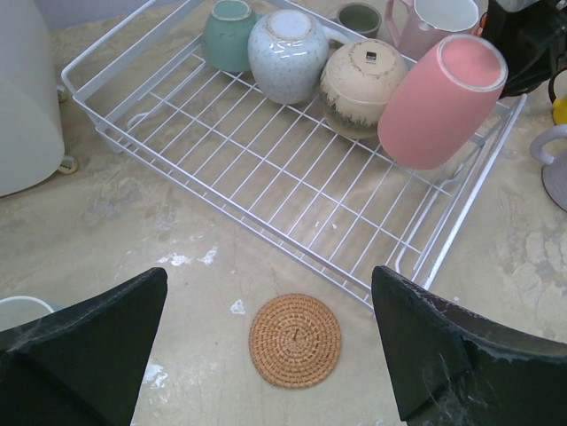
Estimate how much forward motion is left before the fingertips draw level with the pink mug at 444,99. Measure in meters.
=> 0.168m along the approach axis.
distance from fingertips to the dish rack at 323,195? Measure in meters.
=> 0.307m.
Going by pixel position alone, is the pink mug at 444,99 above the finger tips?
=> Yes.
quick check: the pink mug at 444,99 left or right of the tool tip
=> My answer: right.
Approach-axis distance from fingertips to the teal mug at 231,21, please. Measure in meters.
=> 0.379m.
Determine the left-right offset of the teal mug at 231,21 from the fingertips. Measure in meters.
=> About 0.059m to the left.
